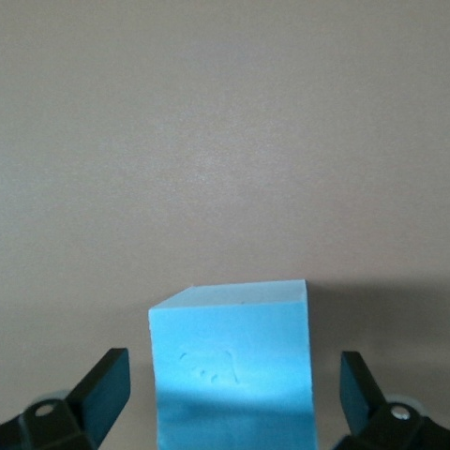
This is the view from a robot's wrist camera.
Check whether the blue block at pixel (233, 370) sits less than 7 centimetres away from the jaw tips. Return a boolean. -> true
